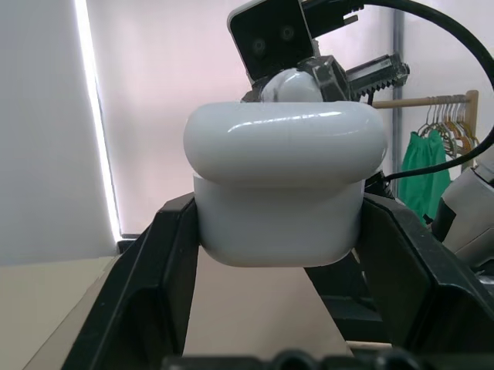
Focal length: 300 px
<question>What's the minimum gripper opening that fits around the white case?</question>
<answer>around 4.8 centimetres</answer>
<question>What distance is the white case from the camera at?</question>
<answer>around 7.7 centimetres</answer>
